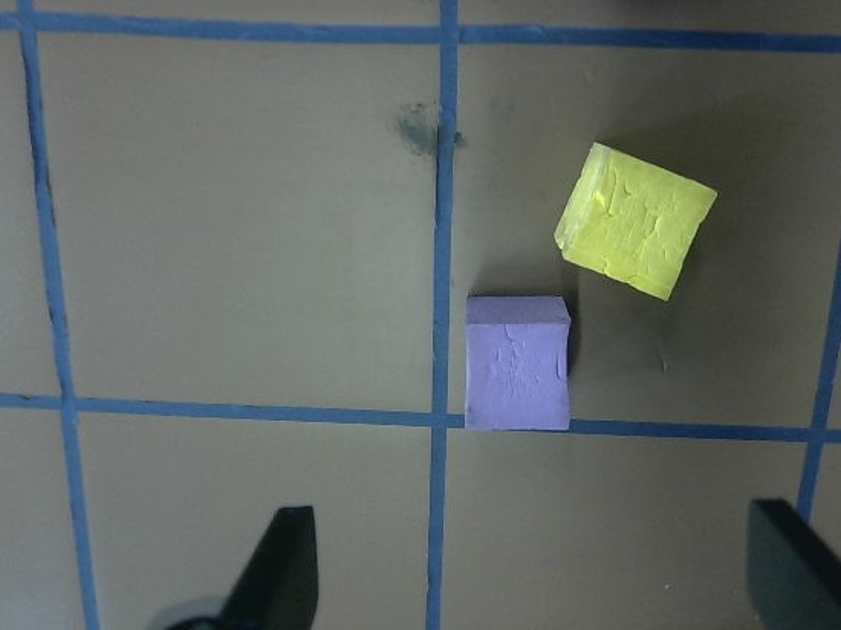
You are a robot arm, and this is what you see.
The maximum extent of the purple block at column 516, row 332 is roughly 8 cm.
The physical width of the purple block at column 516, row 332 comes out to 5 cm.
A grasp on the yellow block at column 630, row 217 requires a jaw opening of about 7 cm.
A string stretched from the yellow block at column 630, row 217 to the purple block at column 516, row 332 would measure 8 cm.
